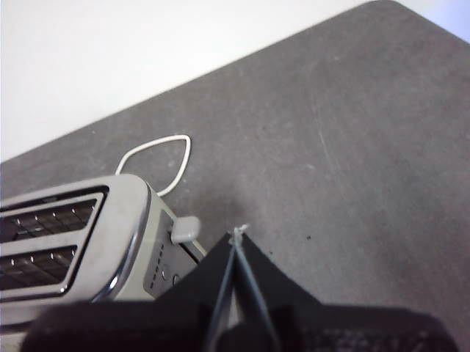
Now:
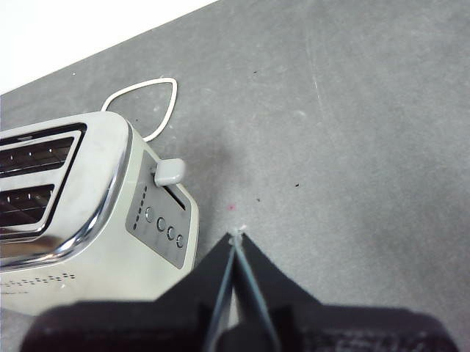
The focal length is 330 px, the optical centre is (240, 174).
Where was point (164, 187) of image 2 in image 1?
[179, 244]
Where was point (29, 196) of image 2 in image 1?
[52, 255]
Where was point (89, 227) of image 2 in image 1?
[111, 287]
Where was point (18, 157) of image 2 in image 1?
[42, 217]
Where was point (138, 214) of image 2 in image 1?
[155, 273]
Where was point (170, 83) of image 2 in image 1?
[184, 140]
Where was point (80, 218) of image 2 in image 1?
[102, 278]
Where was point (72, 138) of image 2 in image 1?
[95, 200]
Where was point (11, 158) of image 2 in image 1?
[36, 218]
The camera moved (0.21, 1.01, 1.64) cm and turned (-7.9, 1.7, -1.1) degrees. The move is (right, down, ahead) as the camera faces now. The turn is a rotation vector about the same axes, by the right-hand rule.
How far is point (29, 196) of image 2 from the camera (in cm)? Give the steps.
Same point in image 1: (52, 255)
Lens distortion: small
With the camera's turn undone = (52, 255) rotated by (7.9, -1.7, 1.1) degrees = (42, 205)
Parallax in x = 42 − 29 = 13 px
Pixels from centre = 42 − 240 = -198 px
Depth = (focal length × move right − pixels from centre × move ahead) / parallax = (330 × 0.21 − (-198) × 1.64) / 13 = (69.3 − (-324.72)) / 13 = 394.02 / 13 = 30.3 cm
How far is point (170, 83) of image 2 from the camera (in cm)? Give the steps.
Same point in image 1: (184, 140)
Lens distortion: small
With the camera's turn undone = (184, 140) rotated by (7.9, -1.7, 1.1) degrees = (173, 92)
Parallax in y = 92 − 83 = 9 px, too small to triangulate
Depth by eye ≈ 61.3 cm
